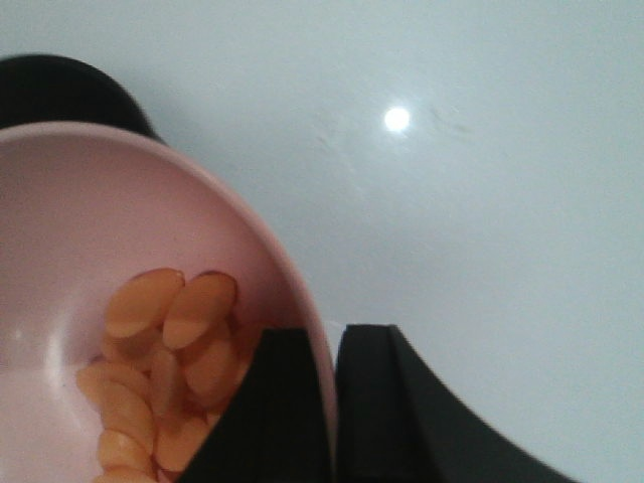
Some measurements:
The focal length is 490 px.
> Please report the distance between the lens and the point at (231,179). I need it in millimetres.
332 mm
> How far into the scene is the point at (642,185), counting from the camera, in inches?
11.5 in
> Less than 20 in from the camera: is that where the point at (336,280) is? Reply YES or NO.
YES
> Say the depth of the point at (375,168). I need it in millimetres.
320 mm
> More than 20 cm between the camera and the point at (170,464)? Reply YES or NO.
NO
